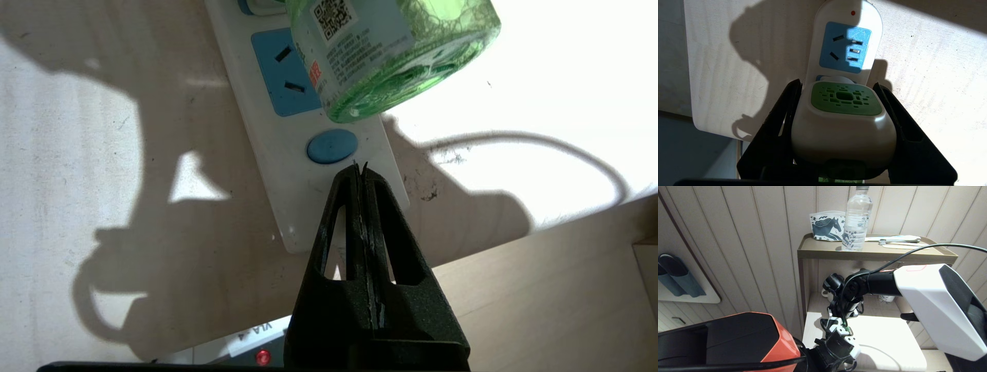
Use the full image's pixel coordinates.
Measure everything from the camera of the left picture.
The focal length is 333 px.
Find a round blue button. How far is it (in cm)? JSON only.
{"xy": [332, 146], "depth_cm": 14.9}
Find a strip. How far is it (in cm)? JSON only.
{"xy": [288, 170], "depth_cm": 14.2}
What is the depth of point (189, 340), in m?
0.127
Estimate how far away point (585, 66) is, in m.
0.225
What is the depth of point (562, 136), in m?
0.214
